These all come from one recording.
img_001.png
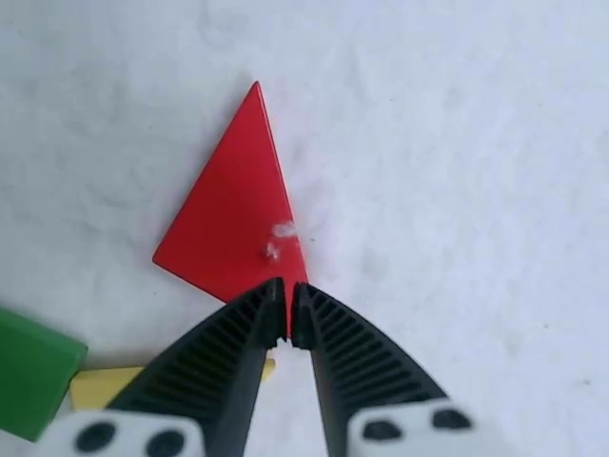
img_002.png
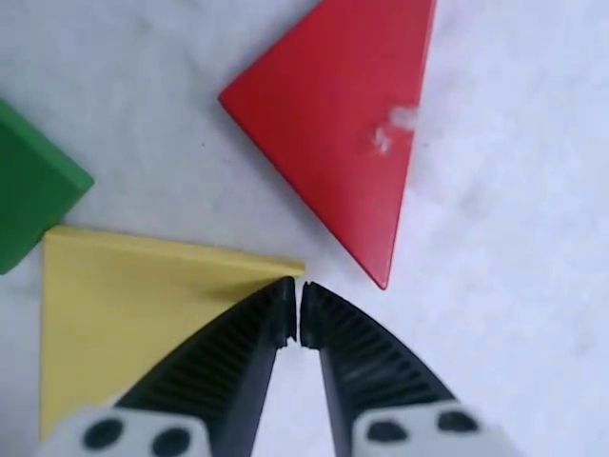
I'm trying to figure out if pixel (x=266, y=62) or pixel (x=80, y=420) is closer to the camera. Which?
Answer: pixel (x=80, y=420)
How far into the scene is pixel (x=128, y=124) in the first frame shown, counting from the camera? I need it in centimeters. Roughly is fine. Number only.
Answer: 14
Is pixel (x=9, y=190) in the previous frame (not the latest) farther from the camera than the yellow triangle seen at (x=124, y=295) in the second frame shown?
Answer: Yes
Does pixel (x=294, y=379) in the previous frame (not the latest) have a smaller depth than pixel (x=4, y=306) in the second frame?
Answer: No
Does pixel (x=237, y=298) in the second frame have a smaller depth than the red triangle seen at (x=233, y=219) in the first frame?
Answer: Yes
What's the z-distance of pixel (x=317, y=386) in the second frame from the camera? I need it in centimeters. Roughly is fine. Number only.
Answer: 13
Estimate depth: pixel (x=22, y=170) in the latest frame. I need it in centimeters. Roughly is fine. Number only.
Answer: 10
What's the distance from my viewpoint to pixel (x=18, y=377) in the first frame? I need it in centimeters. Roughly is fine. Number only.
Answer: 14
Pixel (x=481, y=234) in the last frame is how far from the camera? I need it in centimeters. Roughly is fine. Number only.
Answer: 12
